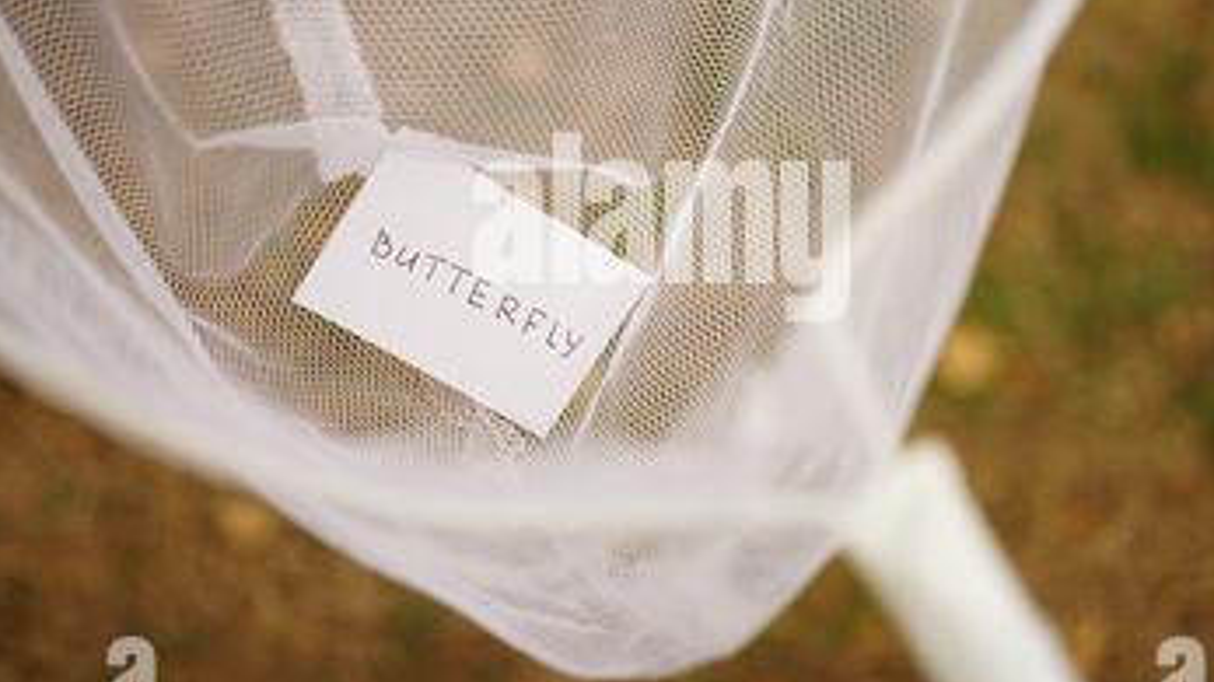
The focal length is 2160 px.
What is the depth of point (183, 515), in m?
0.533
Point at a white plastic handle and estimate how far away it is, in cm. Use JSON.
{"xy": [970, 617], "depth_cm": 54.7}
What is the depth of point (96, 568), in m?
0.529
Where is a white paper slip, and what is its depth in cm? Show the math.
Location: (474, 288)
Endpoints: (337, 225), (607, 344)
Size in the image = √((607 − 337)² + (344 − 225)²) = 295 px
Actual size ≈ 6.7 cm
Depth = focal length × actual size ÷ size in the image = 2160 × 6.7 ÷ 295 = 49.1 cm
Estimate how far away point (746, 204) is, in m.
0.487
